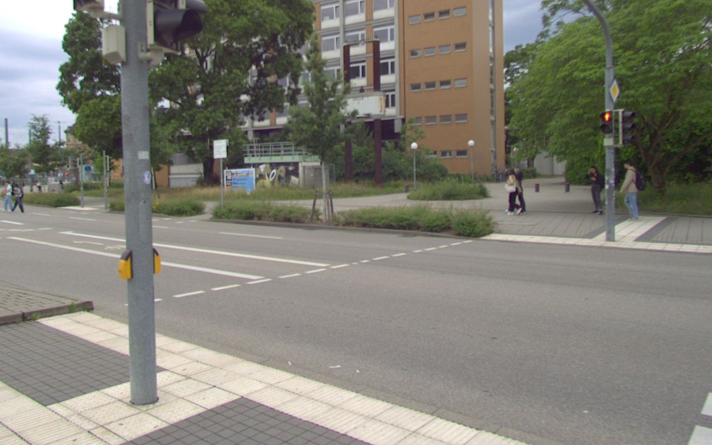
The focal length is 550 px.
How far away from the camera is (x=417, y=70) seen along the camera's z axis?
5979 cm

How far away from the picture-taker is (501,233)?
1679cm

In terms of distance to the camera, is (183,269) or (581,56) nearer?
(183,269)

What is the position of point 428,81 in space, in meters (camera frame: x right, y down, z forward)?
(7.66, -14.68, 59.28)

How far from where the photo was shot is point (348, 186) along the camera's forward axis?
121 feet

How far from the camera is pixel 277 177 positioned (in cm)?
3575

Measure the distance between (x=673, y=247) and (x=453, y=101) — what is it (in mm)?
46798

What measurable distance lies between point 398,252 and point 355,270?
109 inches

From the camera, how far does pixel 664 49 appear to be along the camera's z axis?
16.2 metres

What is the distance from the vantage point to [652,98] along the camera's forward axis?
1667 centimetres

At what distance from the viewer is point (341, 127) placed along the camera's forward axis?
19.0 meters

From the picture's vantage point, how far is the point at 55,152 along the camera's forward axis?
39.7 meters

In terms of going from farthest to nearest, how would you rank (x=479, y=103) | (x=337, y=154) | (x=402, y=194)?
(x=479, y=103) → (x=402, y=194) → (x=337, y=154)

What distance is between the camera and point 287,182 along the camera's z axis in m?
35.2

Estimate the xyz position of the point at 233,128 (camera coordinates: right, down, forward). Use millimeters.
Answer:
(-9452, -7066, 41350)

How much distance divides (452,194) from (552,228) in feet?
36.6

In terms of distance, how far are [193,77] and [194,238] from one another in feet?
85.1

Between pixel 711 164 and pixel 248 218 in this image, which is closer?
pixel 248 218

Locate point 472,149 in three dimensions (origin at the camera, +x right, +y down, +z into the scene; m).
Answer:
(11.79, -7.39, 57.91)

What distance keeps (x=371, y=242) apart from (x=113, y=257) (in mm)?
6866

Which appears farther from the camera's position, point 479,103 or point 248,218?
point 479,103

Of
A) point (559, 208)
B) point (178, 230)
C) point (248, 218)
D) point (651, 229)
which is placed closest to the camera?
point (651, 229)

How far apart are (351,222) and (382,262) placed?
7.41 meters
